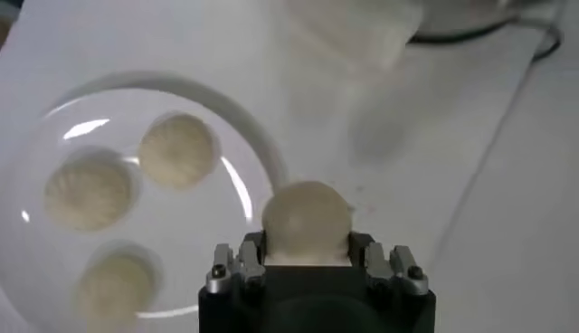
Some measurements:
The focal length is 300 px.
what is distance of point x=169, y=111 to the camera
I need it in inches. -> 14.6 in.
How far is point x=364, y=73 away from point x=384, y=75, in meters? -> 0.031 m.
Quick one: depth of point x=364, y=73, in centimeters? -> 42.1 cm.
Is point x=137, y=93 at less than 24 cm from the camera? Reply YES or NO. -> NO.
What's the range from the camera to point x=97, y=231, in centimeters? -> 38.7 cm.
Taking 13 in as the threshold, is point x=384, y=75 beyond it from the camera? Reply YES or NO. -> YES.
